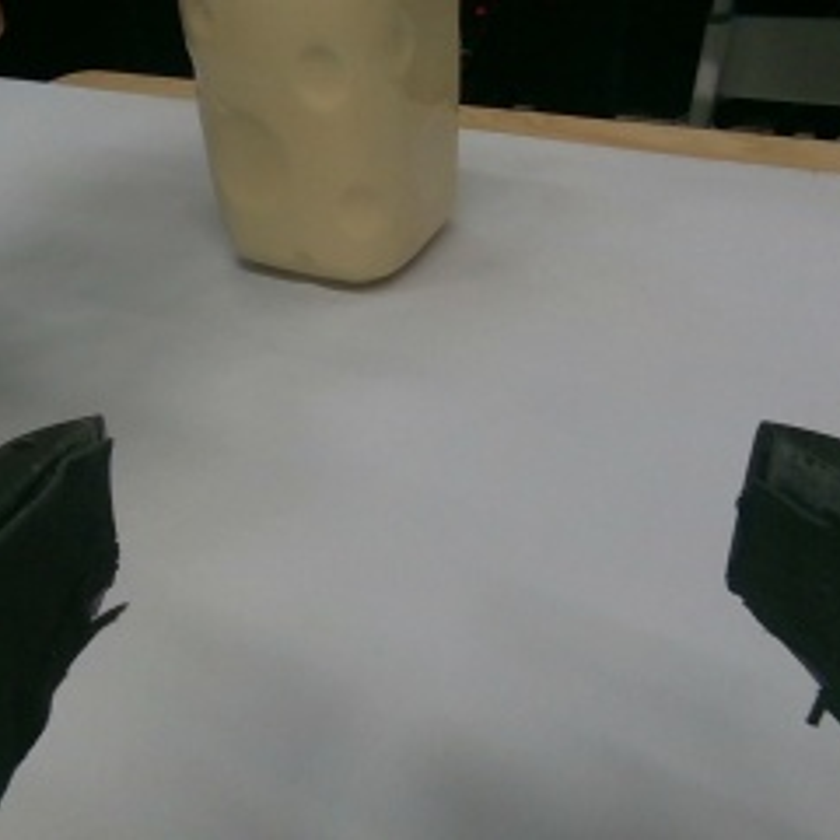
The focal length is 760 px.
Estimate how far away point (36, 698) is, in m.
0.075
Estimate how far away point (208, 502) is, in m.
0.217
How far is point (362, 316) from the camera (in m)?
0.287
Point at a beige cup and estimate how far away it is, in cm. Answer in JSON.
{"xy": [327, 75], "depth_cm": 24.5}
